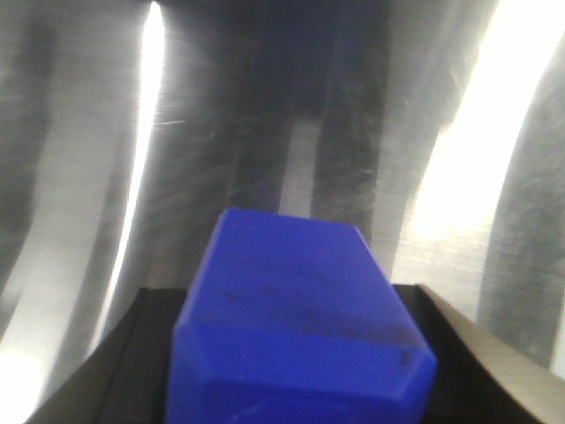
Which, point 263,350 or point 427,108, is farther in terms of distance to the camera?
point 427,108

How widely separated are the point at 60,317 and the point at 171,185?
0.09 meters

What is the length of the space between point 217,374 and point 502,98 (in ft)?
0.80

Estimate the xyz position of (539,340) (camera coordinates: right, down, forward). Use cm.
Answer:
(14.5, 8.1, 24.8)

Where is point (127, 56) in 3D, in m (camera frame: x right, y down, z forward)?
(-0.085, -0.077, 0.241)

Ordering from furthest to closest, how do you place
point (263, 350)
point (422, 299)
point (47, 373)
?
point (47, 373) > point (422, 299) > point (263, 350)

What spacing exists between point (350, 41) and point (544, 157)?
12.8cm

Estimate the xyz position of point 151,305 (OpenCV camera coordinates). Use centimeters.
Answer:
(-2.9, 2.4, 9.9)

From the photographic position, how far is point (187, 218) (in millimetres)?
242

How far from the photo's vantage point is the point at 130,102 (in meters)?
0.24

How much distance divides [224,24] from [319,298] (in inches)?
8.00

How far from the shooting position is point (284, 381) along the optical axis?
2.37 inches

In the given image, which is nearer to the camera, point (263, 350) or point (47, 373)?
point (263, 350)

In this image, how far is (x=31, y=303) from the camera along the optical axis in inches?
9.27

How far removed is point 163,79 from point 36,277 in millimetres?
127

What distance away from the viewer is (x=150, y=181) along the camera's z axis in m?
0.24

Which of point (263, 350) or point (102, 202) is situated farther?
point (102, 202)

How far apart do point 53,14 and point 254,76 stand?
113mm

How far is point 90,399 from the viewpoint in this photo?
0.236 ft

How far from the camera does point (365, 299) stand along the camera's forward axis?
0.08 m

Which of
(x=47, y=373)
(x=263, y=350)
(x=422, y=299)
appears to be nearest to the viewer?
(x=263, y=350)

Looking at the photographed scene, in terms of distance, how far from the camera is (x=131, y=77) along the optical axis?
0.791 feet

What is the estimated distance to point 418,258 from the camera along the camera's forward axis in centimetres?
24.6
